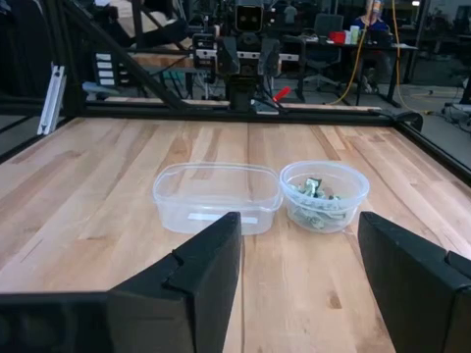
| fingertips to the white strip at pixel (194, 216) | 26.9 centimeters |
